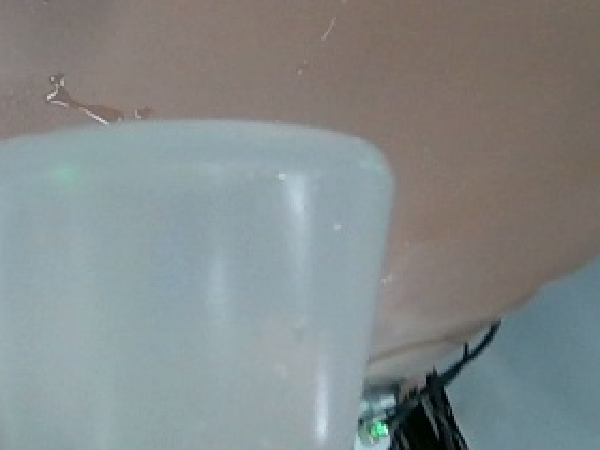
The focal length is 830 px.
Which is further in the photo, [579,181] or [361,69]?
[579,181]

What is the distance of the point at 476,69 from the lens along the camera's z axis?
52.9 centimetres

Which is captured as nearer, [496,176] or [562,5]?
[562,5]

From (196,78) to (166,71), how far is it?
20 mm

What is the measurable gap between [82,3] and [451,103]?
0.284m

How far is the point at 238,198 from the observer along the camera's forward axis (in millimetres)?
111

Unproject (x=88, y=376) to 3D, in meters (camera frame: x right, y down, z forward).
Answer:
(-0.028, 0.020, 0.109)

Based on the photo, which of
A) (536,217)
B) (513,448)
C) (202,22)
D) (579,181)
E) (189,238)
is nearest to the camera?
(189,238)

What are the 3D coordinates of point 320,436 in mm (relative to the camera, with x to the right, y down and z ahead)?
(3, 30, 121)

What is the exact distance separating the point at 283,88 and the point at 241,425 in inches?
14.71

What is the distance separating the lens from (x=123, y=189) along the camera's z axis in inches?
4.22

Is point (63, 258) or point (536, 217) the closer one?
point (63, 258)

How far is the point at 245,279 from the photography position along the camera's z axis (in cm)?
11.2

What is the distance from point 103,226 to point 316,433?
4.2 cm

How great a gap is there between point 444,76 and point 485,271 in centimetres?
45.5

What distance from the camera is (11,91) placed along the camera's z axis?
0.391 m

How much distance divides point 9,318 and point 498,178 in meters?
0.632

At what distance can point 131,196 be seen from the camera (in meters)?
0.107

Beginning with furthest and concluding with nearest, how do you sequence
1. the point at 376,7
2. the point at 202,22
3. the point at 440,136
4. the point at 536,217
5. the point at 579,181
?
1. the point at 536,217
2. the point at 579,181
3. the point at 440,136
4. the point at 376,7
5. the point at 202,22

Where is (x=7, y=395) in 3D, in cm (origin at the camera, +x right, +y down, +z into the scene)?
(-4.1, 2.4, 11.6)

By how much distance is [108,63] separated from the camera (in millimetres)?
398

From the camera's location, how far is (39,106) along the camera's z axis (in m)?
0.408

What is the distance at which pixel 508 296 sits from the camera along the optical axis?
1.076m
